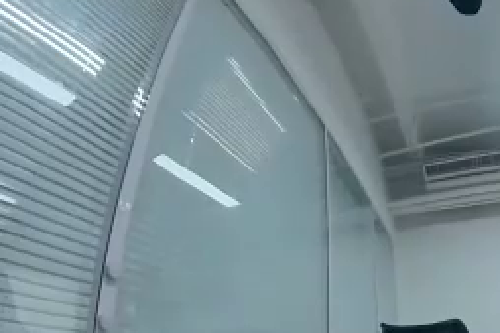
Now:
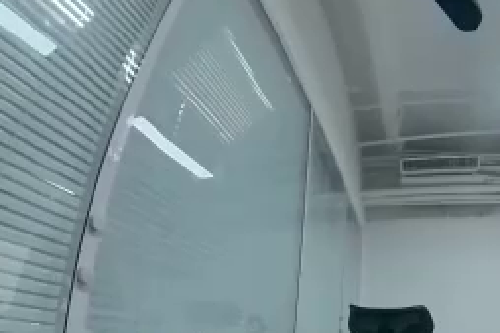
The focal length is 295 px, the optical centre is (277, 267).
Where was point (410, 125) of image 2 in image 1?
[429, 129]
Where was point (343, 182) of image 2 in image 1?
[367, 195]
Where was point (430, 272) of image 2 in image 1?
[464, 278]
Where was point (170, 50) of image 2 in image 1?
[173, 90]
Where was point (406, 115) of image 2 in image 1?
[423, 120]
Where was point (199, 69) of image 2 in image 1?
[205, 105]
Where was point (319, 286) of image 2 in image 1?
[351, 305]
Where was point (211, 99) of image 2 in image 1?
[220, 132]
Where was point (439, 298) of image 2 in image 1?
[476, 305]
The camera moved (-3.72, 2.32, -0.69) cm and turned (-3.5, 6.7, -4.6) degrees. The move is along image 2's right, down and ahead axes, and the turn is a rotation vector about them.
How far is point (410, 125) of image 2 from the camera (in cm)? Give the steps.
In image 1: (429, 129)
Lens distortion: too large to triangulate
Depth ≈ 300.0 cm
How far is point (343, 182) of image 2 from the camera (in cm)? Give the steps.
In image 1: (367, 195)
Lens distortion: small
With the camera's turn undone = (367, 195) rotated by (3.5, -6.7, 4.6) degrees = (338, 184)
Shift in x = 338 − 343 = -5 px, too small to triangulate
Depth ≈ 254.0 cm
